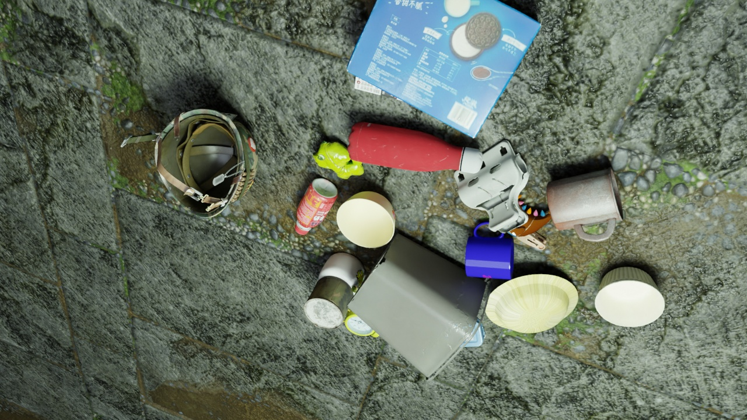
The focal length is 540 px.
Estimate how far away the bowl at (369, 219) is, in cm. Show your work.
Edge pixels: (336, 219), (395, 219)
True size across the line of sight: about 11.8 cm
Apparent size = 395 - 336 = 59 px
Distance from the camera = focal length * true size / apparent size = 540 * 11.8 / 59 = 108.0 cm
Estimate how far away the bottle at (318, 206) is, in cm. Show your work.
Edge pixels: (329, 180), (298, 234)
True size across the line of sight: about 12.9 cm
Apparent size = sqrt((329 - 298)^2 + (234 - 180)^2) = 62 px
Distance from the camera = focal length * true size / apparent size = 540 * 12.9 / 62 = 112.4 cm
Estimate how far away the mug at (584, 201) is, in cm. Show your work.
Edge pixels: (550, 216), (620, 200)
True size across the line of sight: about 12.0 cm
Apparent size = sqrt((620 - 550)^2 + (216 - 200)^2) = 72 px
Distance from the camera = focal length * true size / apparent size = 540 * 12.0 / 72 = 90.0 cm
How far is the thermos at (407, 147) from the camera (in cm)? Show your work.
Edge pixels: (348, 140), (483, 162)
True size across the line of sight: about 24.4 cm
Apparent size = sqrt((483 - 348)^2 + (162 - 140)^2) = 137 px
Distance from the camera = focal length * true size / apparent size = 540 * 24.4 / 137 = 96.2 cm
